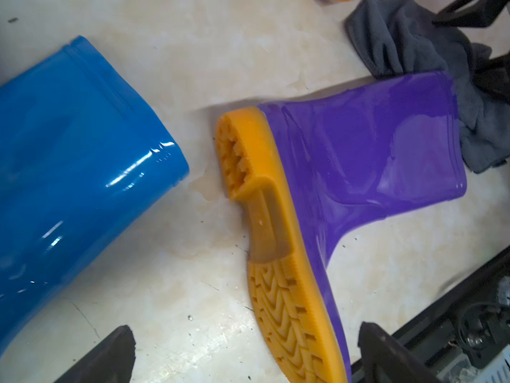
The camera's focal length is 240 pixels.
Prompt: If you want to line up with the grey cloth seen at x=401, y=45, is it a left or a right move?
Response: Right.

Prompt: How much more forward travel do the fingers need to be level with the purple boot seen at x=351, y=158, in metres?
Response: 0.178 metres.

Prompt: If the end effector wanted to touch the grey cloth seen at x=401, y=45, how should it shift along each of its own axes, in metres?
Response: Right by 0.196 metres, then up by 0.120 metres, then forward by 0.285 metres.

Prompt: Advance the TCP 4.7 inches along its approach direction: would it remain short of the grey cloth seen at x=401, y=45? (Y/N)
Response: Y.

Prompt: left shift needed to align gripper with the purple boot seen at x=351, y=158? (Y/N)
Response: N.

